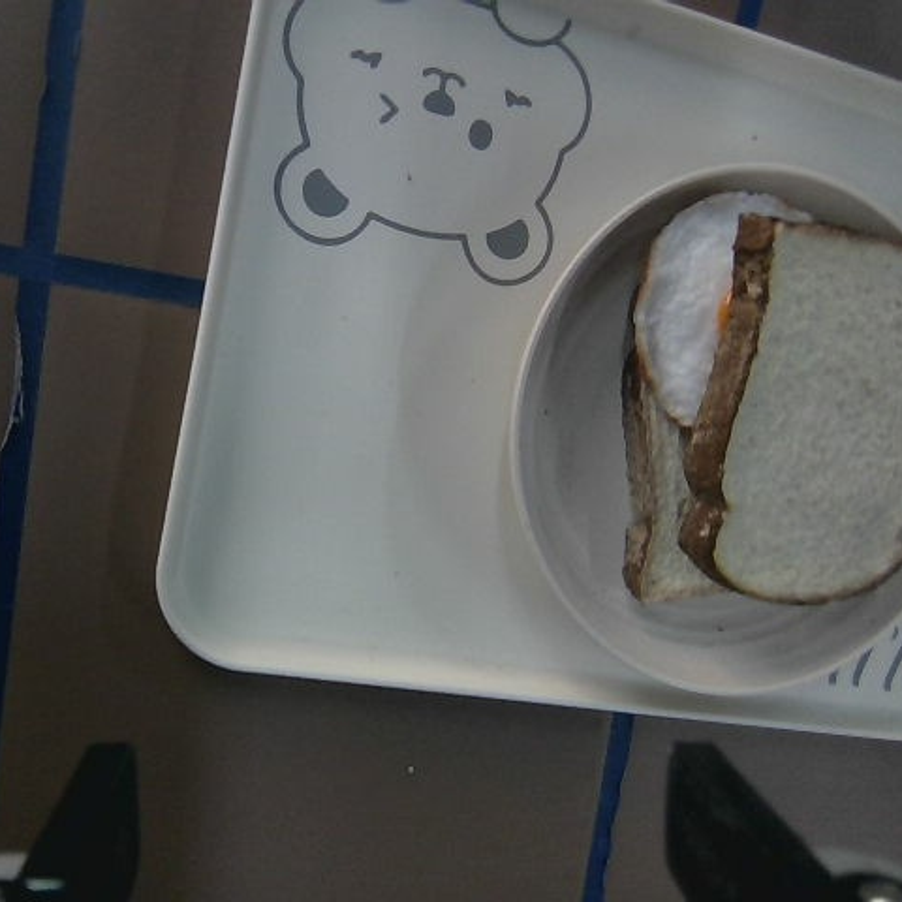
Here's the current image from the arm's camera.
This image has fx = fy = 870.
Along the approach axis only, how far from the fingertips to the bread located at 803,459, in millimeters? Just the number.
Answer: 135
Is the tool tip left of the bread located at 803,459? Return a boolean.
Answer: true
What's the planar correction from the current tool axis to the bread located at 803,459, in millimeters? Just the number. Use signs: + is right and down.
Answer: (147, -42)
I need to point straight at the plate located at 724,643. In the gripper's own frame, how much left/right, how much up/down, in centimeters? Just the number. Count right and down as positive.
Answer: (14.1, 3.4)
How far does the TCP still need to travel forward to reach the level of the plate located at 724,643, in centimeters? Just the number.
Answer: 17.2
